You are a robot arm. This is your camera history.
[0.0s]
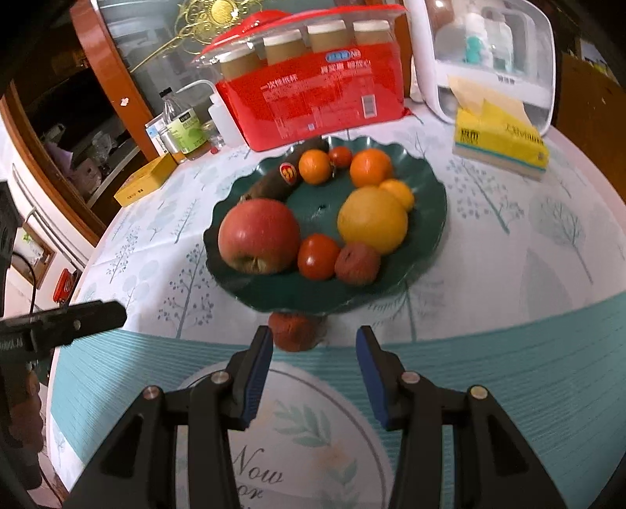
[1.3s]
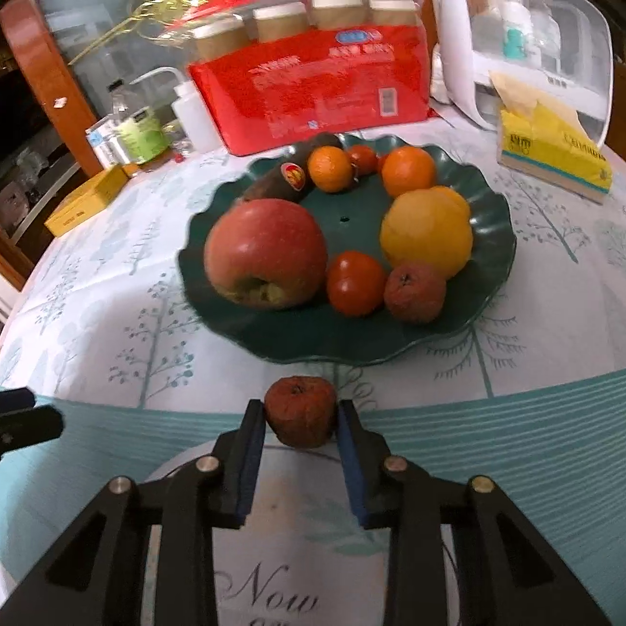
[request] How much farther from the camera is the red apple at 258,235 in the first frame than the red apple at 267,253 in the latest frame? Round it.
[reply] 3 cm
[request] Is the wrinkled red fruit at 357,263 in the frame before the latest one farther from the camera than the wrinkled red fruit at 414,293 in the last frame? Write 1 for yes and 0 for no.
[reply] 1
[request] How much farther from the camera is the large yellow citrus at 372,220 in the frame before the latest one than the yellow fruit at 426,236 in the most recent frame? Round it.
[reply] 3 cm
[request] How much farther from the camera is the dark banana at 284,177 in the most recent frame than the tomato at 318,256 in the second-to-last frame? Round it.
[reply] 4 cm
